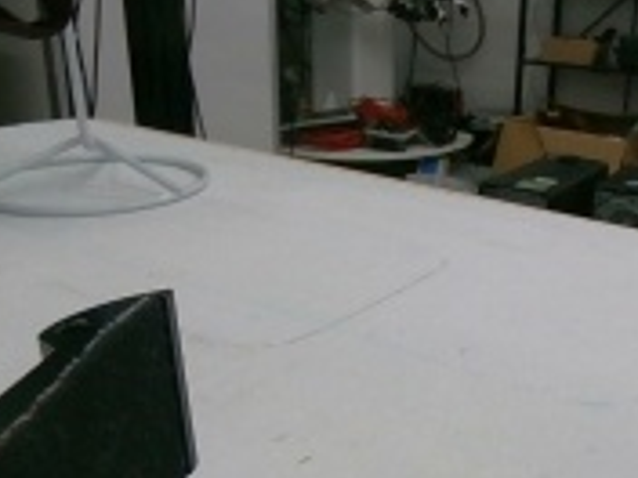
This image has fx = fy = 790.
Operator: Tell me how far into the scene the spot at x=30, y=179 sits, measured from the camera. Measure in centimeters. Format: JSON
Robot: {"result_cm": 54.9}
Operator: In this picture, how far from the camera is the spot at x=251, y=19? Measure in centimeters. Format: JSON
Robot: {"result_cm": 258.5}
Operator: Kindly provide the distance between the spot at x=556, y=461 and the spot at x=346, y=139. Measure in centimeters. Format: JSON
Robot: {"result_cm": 295.6}
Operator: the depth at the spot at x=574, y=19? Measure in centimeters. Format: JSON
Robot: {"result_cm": 316.8}
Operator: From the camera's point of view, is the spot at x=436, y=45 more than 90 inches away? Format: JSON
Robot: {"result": true}
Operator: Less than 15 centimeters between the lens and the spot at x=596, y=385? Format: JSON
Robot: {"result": false}
